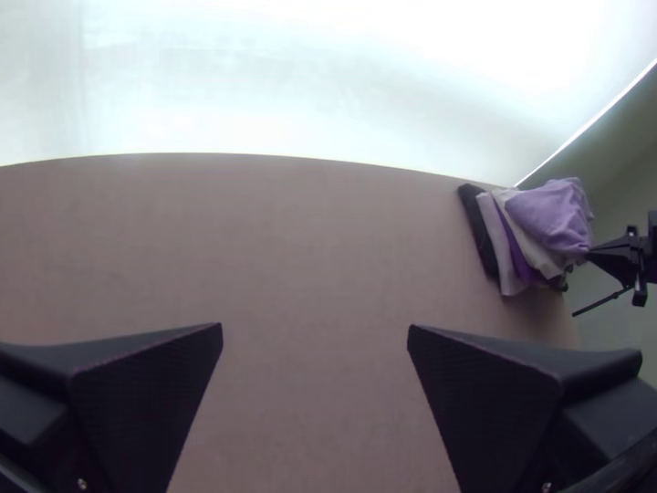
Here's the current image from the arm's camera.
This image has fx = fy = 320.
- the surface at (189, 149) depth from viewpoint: 47.5 centimeters
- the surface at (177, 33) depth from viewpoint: 29.1 centimeters
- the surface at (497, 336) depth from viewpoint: 42.4 centimeters
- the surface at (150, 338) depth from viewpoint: 6.9 centimeters
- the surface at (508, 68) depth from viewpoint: 48.4 centimeters
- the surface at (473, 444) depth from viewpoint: 6.4 centimeters
